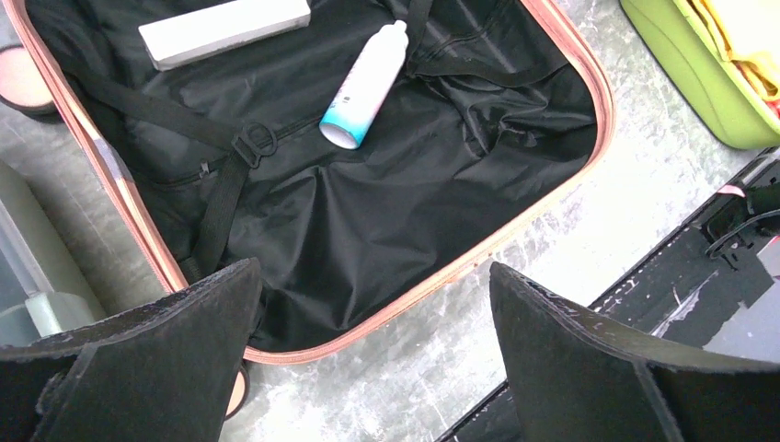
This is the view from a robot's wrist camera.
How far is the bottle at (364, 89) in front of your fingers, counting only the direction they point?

approximately 272 millimeters

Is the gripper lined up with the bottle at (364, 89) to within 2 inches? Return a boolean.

false

